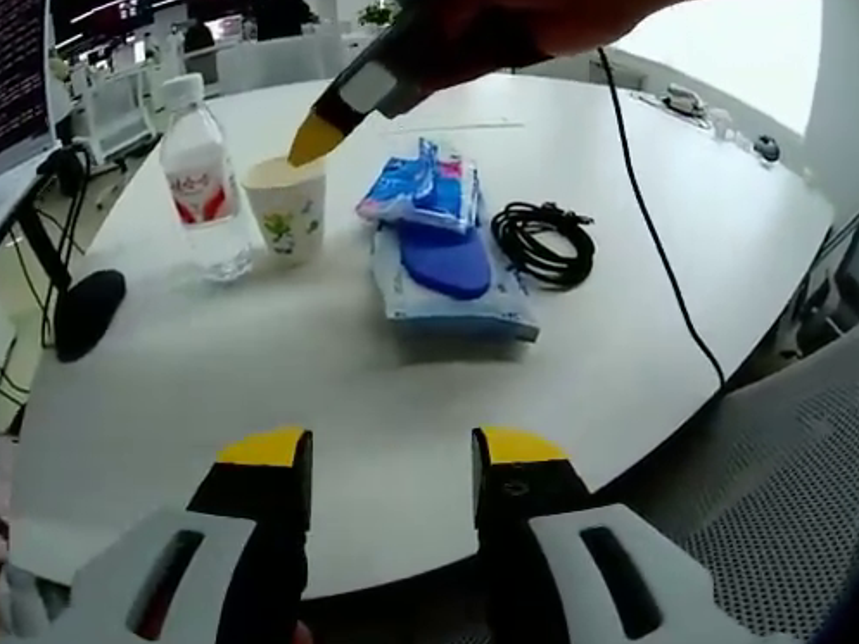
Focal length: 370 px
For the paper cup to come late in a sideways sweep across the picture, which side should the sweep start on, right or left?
Right
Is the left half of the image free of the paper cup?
No
